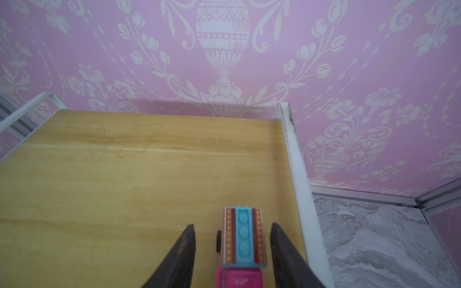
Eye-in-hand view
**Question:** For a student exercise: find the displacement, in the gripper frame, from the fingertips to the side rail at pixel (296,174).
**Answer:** The move is 2.0 inches to the right, 0.4 inches up and 1.5 inches forward.

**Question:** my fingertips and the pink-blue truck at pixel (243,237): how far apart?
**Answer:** About 0.3 inches straight-line.

